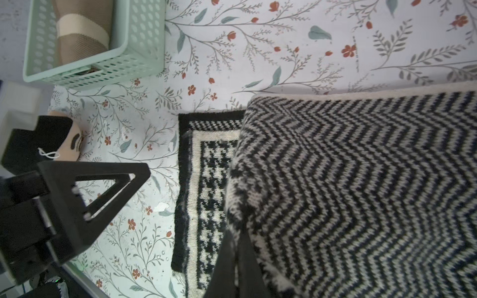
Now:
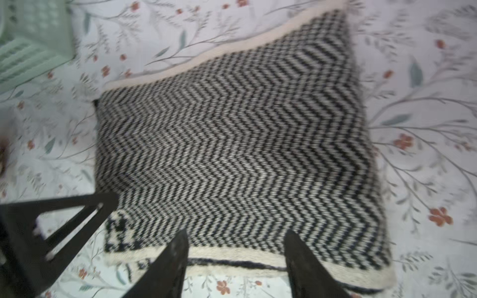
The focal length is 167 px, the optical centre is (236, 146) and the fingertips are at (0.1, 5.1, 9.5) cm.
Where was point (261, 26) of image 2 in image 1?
[367, 80]
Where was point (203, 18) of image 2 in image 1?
[302, 60]
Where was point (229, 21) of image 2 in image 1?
[330, 68]
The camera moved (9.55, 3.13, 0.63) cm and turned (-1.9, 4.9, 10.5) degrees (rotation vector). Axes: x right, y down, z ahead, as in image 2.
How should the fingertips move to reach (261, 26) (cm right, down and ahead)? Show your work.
Match in image 1: (367, 80)
Lens distortion: small
Corrected for the turn = (367, 80) rotated by (1.9, -4.9, -10.5) degrees = (333, 57)
Disparity in x = 333 − 261 = 72 px
Pixels from centre = 333 − 236 = 97 px
Depth = (focal length × move right − pixels from centre × move ahead) ÷ disparity = (167 × 9.55 − 97 × 0.63) ÷ 72 = (1594.85 − 61.11) ÷ 72 = 1533.74 ÷ 72 = 21.3 cm
Right of the camera ≈ 3.2 cm
Down from the camera ≈ -14.3 cm
Offset = (right, down, depth) − fingertips = (3.2, -14.3, 21.3) − (0.1, 5.1, 9.5) = (3.1, -19.4, 11.8) cm
Would the fingertips close on that exact spot? no
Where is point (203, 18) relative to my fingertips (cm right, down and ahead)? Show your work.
Match in image 1: (302, 60)
Lens distortion: small
Corrected for the turn = (302, 60) rotated by (1.9, -4.9, -10.5) degrees = (270, 46)
Disparity in x = 270 − 203 = 67 px
Pixels from centre = 270 − 236 = 34 px
Depth = (focal length × move right − pixels from centre × move ahead) ÷ disparity = (167 × 9.55 − 34 × 0.63) ÷ 67 = (1594.85 − 21.42) ÷ 67 = 1573.43 ÷ 67 = 23.5 cm
Right of the camera ≈ -4.6 cm
Down from the camera ≈ -16.8 cm
Offset = (right, down, depth) − fingertips = (-4.6, -16.8, 23.5) − (0.1, 5.1, 9.5) = (-4.7, -21.9, 14.0) cm
Would the fingertips close on that exact spot? no
